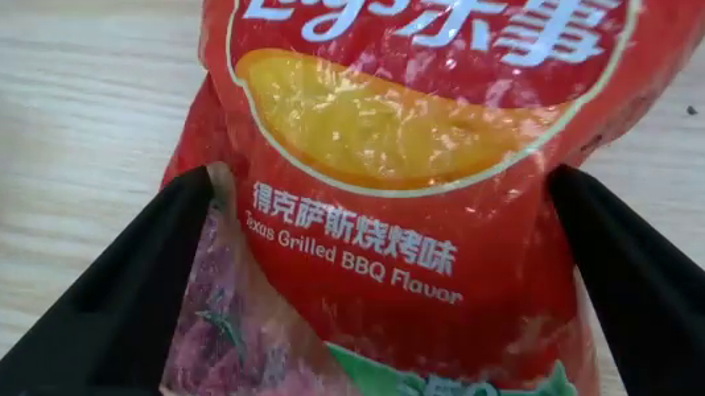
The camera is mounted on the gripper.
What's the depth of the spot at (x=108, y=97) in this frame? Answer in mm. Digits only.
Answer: 194
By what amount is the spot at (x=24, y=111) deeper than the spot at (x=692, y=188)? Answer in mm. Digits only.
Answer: 27
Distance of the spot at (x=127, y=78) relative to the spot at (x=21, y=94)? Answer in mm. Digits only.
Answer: 49
